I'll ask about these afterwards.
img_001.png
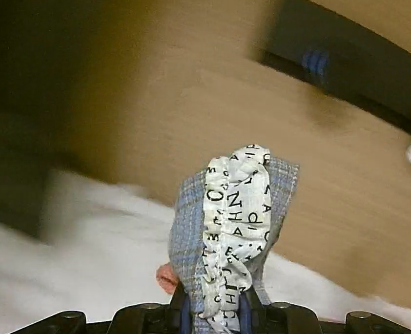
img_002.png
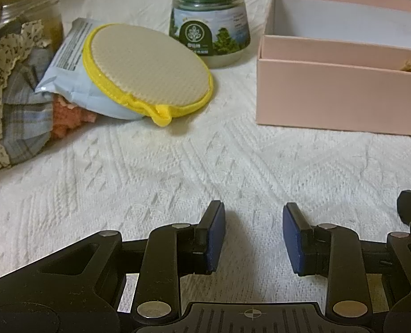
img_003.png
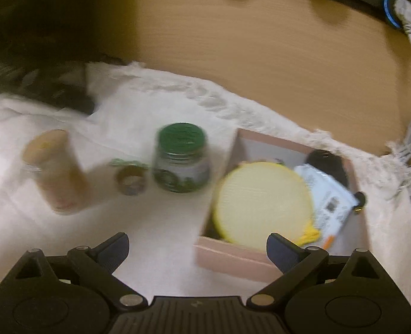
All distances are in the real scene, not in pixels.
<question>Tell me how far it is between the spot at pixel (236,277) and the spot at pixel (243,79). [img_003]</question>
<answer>Looks like 30.2 cm.</answer>
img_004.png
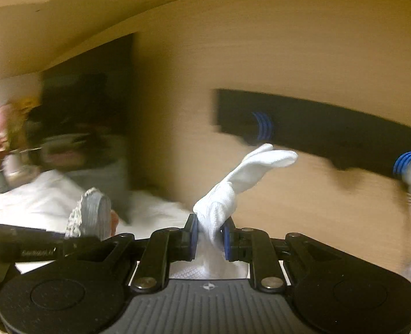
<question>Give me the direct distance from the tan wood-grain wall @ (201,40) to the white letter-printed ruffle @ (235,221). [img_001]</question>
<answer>Around 30.4 cm.</answer>
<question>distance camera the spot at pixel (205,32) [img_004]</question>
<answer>It's 35.5 cm away.</answer>
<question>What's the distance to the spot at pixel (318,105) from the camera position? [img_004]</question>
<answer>27.1 cm from the camera.</answer>
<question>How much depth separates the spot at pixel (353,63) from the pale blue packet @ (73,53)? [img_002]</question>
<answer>5.1 cm farther.</answer>
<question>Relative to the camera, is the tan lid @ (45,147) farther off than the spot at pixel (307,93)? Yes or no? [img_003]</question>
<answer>No</answer>
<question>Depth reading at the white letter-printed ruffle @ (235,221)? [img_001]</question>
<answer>It's about 12.5 cm away.</answer>
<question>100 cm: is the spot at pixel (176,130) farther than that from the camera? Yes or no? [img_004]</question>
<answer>No</answer>
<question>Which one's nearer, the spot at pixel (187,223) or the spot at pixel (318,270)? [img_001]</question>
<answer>The spot at pixel (187,223), I think.</answer>
